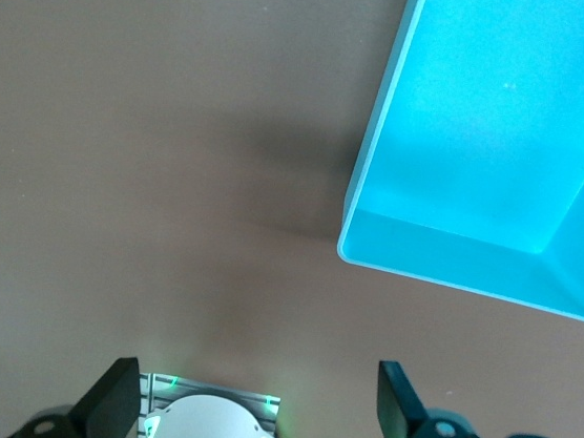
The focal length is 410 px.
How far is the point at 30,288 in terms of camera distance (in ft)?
1.646

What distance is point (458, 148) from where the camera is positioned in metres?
0.392

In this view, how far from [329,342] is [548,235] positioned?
273 millimetres

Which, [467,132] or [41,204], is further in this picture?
[41,204]

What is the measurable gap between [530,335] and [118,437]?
49.2cm

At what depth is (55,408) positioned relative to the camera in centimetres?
59.1

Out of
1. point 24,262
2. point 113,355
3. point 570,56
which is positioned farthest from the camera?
point 113,355

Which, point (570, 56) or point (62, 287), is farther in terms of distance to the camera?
point (62, 287)

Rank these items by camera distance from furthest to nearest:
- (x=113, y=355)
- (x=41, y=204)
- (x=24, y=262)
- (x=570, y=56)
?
(x=113, y=355) → (x=24, y=262) → (x=41, y=204) → (x=570, y=56)

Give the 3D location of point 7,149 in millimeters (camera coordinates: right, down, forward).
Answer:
(-302, -74, 426)

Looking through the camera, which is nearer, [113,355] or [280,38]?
[280,38]

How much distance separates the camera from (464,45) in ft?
1.164

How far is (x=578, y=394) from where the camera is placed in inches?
20.12

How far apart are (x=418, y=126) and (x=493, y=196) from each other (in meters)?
0.108

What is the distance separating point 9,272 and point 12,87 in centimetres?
22.9

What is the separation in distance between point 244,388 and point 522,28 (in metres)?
0.513

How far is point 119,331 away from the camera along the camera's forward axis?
1.712ft

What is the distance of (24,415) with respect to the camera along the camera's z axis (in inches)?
23.87

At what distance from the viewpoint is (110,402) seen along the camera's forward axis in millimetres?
124

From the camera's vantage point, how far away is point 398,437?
0.391 feet

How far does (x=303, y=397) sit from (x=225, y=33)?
1.494 feet

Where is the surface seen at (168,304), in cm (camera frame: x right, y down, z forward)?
(-15.2, 10.5, 49.7)

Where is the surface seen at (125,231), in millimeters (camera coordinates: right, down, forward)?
(-189, 14, 458)
